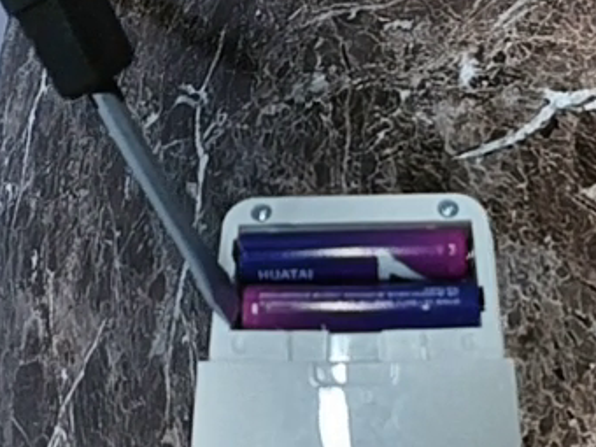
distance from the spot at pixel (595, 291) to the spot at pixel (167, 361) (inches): 8.8
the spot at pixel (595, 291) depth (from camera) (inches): 7.4
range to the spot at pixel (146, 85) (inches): 15.6
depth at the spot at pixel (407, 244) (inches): 4.3
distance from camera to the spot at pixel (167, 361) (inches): 12.6
